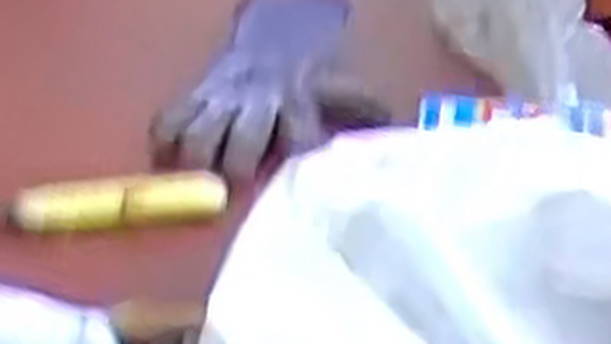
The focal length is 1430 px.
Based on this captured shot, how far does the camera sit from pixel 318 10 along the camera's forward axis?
0.81 m

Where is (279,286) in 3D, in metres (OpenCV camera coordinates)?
(-0.010, 0.042, 0.529)

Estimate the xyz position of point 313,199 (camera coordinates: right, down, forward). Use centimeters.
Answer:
(0.3, 1.0, 53.1)

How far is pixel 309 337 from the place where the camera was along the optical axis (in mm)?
537

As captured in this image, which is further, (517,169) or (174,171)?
(174,171)

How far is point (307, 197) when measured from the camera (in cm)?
52.9

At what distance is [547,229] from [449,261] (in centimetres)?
5.2

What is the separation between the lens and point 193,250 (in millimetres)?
676

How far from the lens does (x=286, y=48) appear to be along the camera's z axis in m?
0.83

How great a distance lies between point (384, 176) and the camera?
55.4cm

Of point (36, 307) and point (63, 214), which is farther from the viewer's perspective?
point (63, 214)

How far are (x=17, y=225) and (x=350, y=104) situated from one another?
0.21 m

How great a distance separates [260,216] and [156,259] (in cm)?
16.4

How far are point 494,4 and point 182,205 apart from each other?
0.894 feet

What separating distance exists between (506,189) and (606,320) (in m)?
0.09

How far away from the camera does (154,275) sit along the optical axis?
0.68 meters

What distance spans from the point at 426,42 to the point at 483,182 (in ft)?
1.02

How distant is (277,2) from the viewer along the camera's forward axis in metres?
0.81

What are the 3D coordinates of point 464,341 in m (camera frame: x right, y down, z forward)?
(0.066, 0.070, 0.589)

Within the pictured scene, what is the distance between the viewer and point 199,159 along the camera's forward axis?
0.70 metres
